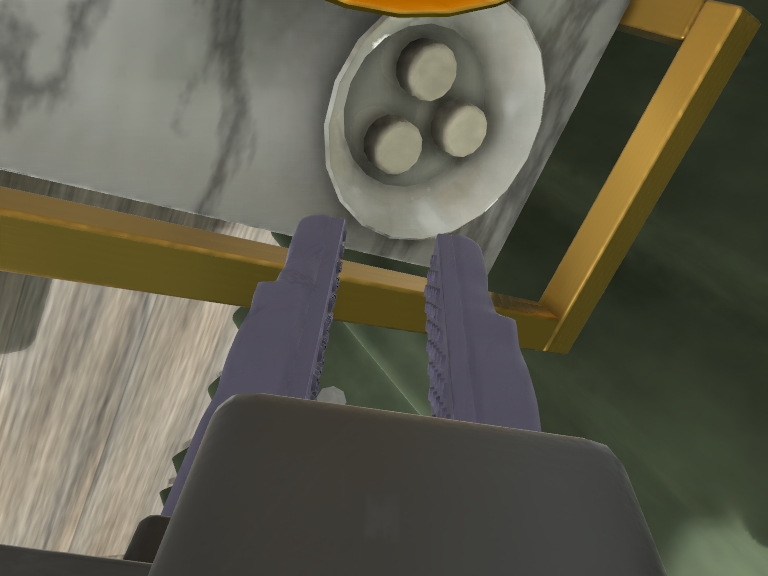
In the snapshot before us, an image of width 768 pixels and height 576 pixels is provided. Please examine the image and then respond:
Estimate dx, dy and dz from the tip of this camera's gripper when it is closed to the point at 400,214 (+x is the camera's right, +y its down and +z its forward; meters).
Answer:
(0.006, -0.023, 0.114)

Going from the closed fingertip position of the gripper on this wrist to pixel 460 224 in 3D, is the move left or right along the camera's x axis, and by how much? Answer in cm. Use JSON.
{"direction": "right", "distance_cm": 3.2}

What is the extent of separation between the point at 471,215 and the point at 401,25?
0.08 metres

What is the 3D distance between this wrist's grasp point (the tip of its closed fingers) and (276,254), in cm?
6.9

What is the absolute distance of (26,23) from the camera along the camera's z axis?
0.20 m

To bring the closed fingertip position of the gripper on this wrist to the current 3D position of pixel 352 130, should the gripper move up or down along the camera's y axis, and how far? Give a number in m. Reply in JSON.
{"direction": "up", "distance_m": 0.054}

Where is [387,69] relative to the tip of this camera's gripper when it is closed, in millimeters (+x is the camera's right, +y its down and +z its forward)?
(1, -76, 91)

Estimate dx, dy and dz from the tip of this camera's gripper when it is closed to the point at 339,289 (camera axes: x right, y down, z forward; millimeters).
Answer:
(-16, 9, 68)

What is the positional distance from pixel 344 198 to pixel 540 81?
3.72 inches

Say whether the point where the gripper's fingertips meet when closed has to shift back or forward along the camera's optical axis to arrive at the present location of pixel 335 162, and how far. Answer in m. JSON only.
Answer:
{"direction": "forward", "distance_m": 0.081}

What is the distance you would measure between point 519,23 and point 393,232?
0.306 feet

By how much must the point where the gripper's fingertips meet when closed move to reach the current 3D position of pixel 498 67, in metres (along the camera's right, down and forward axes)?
(0.046, -0.082, 0.108)

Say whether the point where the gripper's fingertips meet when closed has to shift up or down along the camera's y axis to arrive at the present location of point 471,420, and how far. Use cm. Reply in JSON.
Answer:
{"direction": "down", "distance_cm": 2.8}

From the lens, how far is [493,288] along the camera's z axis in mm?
639

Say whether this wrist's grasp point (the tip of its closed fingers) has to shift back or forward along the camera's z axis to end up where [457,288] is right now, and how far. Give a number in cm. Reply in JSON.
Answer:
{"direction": "back", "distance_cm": 2.8}

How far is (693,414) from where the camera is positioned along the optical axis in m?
0.48

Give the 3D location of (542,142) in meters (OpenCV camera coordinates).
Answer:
(0.075, -0.069, 0.320)

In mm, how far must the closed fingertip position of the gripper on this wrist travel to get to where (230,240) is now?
73

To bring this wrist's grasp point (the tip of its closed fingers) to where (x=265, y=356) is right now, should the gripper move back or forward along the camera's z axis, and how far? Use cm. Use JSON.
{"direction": "back", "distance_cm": 6.1}

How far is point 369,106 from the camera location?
0.864ft
